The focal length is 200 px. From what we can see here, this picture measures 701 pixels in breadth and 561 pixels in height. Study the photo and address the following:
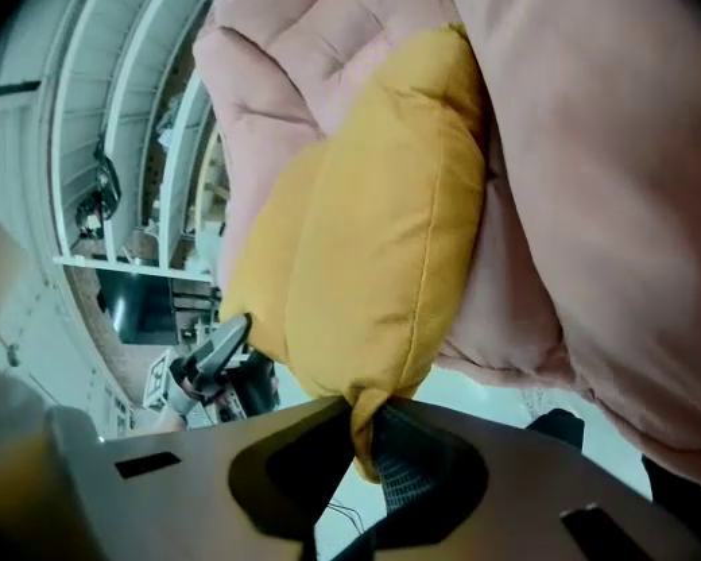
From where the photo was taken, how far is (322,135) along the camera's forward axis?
40.6 cm

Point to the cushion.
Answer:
(367, 254)

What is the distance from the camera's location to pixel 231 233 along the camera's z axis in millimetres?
382

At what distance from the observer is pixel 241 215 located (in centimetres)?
37.5

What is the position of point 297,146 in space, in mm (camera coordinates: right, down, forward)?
(-114, -281, 389)

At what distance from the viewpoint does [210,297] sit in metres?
2.057

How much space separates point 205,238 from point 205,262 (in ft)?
0.611

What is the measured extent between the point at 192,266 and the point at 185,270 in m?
0.064

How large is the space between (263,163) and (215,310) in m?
2.226

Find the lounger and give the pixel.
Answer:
(610, 198)

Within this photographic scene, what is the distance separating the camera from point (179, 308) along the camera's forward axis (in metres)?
1.942

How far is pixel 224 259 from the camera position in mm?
382

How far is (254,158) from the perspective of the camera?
0.381m

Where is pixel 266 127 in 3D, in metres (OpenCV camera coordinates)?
(-0.186, -0.334, 0.381)

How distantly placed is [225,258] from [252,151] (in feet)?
0.754

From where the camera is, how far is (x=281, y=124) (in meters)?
0.387
